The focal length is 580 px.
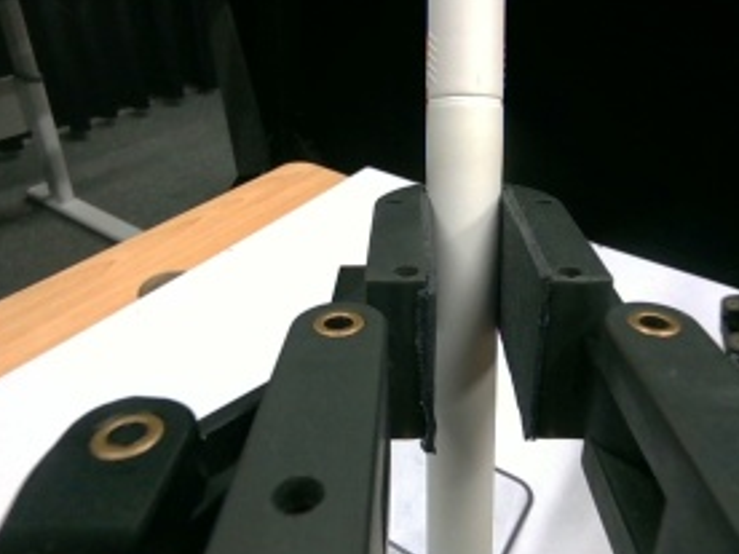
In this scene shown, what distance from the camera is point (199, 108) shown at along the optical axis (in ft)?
8.602

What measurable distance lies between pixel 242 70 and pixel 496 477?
138.9cm

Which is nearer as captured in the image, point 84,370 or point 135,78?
point 84,370

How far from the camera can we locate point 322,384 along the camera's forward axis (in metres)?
0.065

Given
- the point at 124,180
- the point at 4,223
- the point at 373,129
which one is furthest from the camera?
the point at 124,180

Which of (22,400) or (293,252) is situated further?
(293,252)

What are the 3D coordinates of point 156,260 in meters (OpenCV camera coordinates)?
(-0.175, -0.014, 0.500)

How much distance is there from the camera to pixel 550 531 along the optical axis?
0.285 meters

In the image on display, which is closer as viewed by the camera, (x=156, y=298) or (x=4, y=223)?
(x=156, y=298)

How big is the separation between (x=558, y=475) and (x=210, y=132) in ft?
7.604

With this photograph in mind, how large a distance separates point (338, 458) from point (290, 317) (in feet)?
1.202

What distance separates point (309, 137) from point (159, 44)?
5.068 feet

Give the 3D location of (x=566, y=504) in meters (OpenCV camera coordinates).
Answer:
(0.103, 0.119, 0.298)

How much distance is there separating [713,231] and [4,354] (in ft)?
2.289

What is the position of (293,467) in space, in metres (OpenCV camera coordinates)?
(-0.007, 0.017, 0.054)

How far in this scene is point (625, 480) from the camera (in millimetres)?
71

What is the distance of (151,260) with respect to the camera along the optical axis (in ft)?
1.642

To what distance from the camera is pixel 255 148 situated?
148.4 centimetres

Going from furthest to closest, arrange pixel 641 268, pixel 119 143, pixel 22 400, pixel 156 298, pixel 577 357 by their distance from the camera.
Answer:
pixel 119 143
pixel 641 268
pixel 156 298
pixel 22 400
pixel 577 357

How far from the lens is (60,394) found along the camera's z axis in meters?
0.354

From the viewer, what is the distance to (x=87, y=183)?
2.004 meters

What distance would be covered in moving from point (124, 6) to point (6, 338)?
87.98 inches

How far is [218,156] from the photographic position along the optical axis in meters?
2.203
